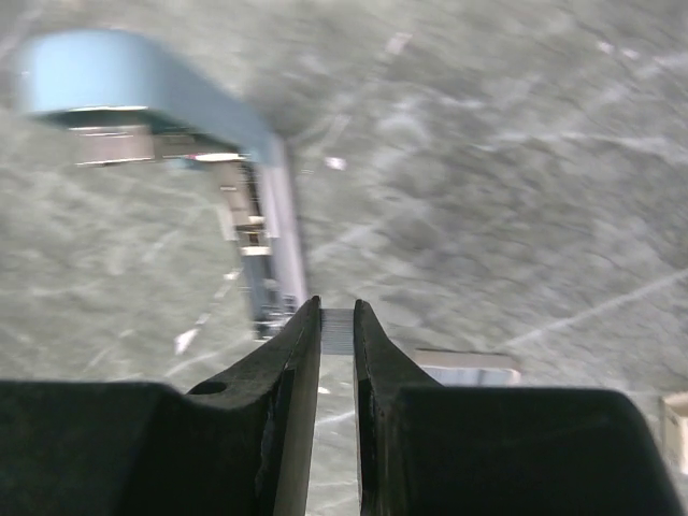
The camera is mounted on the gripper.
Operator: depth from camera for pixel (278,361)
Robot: 8.9 centimeters.
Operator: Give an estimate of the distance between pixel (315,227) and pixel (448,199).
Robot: 6.7 centimeters.
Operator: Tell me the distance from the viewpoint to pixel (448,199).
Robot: 20.3 centimeters.
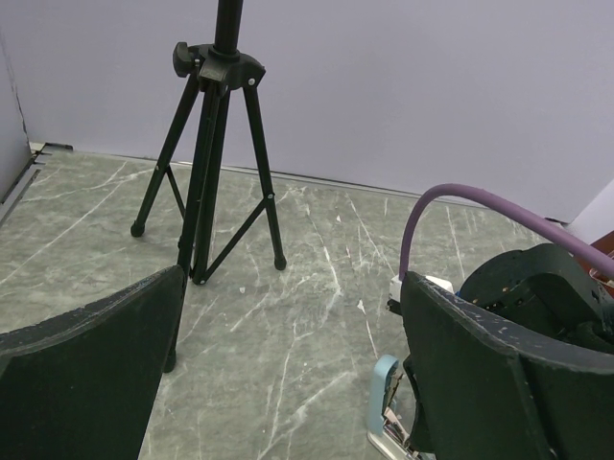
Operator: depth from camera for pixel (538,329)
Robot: 23.4 centimeters.
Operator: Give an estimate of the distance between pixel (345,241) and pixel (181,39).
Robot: 41.5 centimeters.
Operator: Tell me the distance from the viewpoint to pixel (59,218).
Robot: 53.7 centimeters.
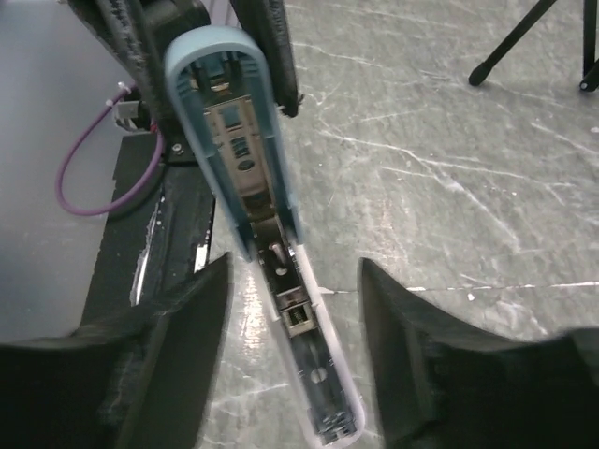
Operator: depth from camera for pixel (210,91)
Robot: 10.5 centimeters.
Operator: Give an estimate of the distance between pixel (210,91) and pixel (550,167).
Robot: 41.4 centimeters.
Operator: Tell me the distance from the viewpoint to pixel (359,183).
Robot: 40.6 centimeters.
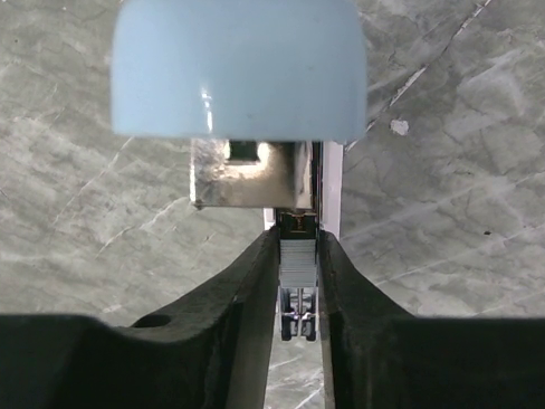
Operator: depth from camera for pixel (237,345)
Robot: 7.4 centimeters.
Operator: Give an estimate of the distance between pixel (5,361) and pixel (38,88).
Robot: 16.0 centimeters.
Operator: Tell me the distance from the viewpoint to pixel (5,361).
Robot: 3.5 centimeters.
